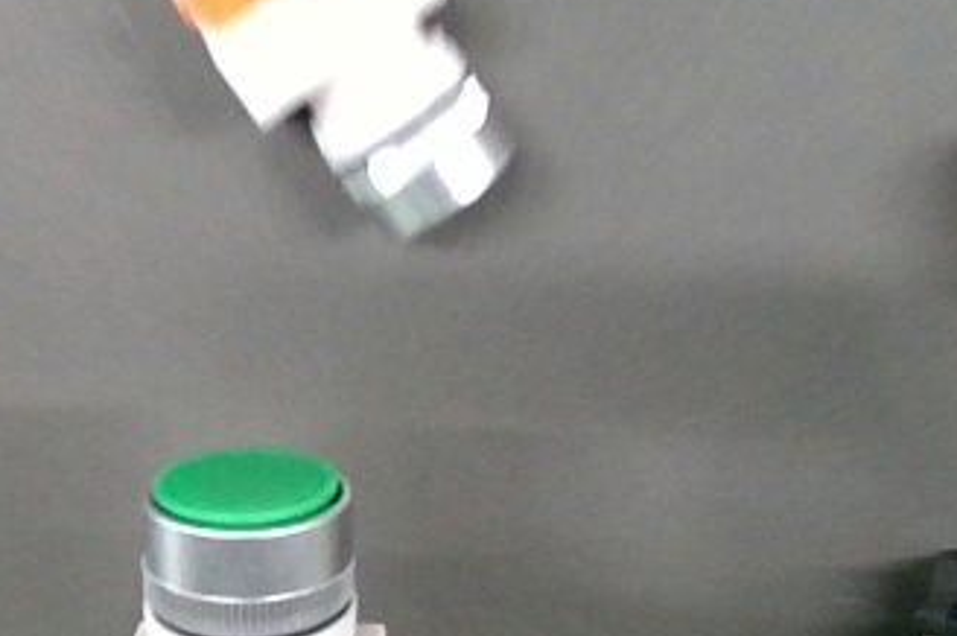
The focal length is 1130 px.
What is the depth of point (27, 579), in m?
0.237
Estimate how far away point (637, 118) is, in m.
0.203
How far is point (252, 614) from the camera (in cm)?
13.7
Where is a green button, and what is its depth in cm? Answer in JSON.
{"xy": [237, 491], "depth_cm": 14.4}
